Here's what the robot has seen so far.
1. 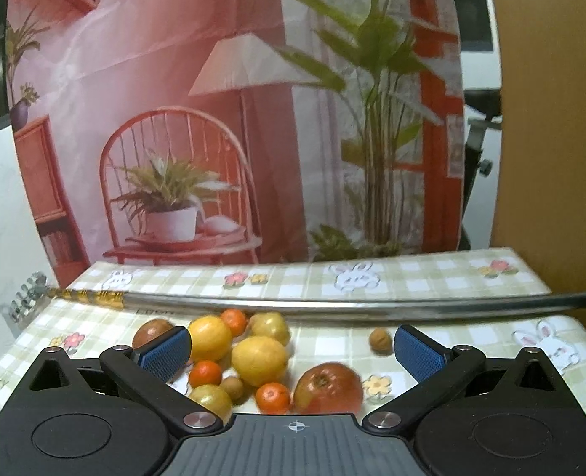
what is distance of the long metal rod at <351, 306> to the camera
roughly 394 millimetres
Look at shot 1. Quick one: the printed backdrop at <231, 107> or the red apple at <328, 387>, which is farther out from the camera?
the printed backdrop
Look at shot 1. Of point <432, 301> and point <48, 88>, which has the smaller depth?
point <432, 301>
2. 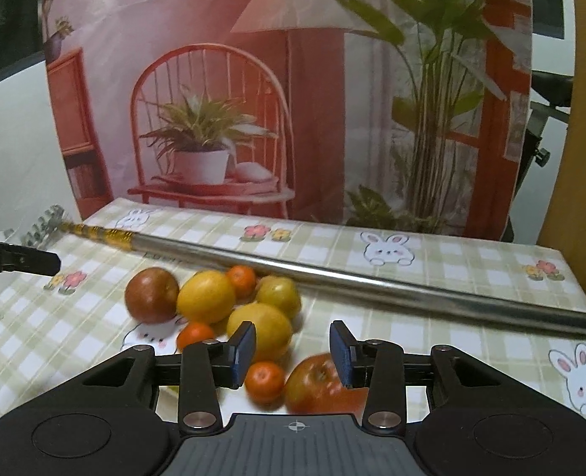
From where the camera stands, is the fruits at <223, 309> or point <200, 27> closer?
the fruits at <223, 309>
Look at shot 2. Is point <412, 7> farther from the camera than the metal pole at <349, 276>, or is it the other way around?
point <412, 7>
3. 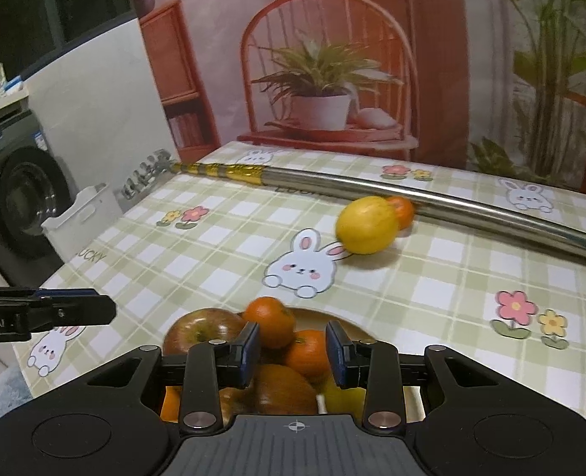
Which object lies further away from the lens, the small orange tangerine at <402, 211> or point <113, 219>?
point <113, 219>
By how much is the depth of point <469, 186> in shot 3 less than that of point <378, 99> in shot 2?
172 millimetres
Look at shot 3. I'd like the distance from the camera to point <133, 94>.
roughly 1164 millimetres
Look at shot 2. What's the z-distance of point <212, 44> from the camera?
roughly 562 millimetres
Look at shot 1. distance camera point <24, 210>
roughly 789 millimetres
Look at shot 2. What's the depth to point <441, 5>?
roughly 424 millimetres
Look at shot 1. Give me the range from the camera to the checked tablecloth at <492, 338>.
roughly 326 millimetres
